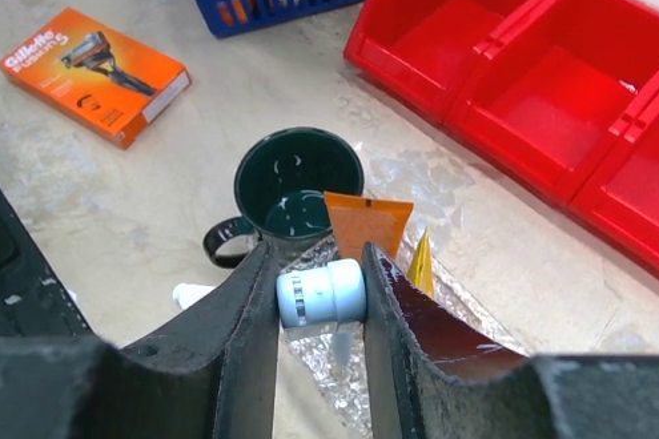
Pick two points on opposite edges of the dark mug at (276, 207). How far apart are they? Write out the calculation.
Actual size ≈ 12.5 cm
Edge pixels: (228, 268), (335, 134)
Apparent size = √((335 - 228)² + (268 - 134)²) = 171 px
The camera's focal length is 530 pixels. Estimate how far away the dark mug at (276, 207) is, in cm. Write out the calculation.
Distance = focal length × actual size / apparent size = 530 × 12.5 / 171 = 38.7 cm
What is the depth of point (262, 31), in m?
0.559
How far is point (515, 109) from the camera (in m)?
0.481
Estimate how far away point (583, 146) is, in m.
0.455
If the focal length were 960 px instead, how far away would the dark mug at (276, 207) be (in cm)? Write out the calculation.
Distance = focal length × actual size / apparent size = 960 × 12.5 / 171 = 70.2 cm
